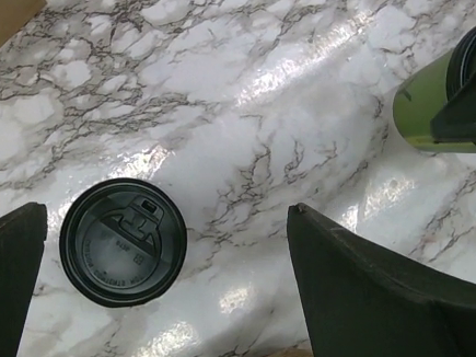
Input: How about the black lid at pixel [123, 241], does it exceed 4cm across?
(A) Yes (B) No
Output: (A)
